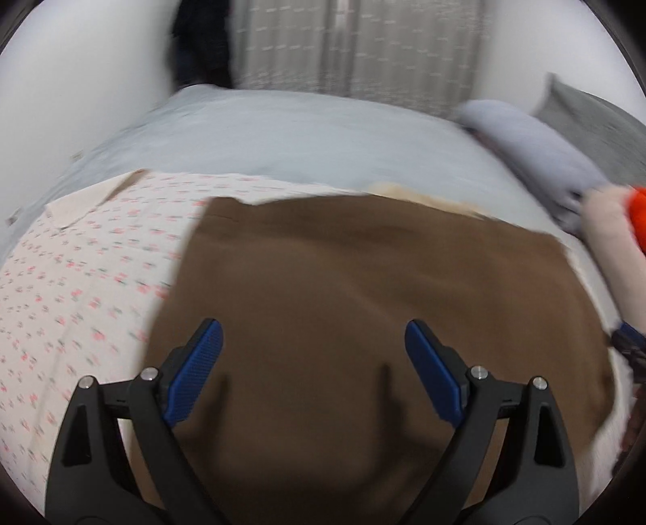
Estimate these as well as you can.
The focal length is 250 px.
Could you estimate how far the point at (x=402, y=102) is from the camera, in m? ~1.607 m
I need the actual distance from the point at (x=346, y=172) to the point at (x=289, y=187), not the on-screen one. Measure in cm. ~11.6 cm
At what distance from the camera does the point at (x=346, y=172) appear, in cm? ~40.3 cm
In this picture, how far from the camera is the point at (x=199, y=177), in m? ~0.357 m
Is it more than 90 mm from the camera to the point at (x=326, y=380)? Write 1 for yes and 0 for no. 1
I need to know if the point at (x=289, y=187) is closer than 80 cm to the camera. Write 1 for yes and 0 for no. 1
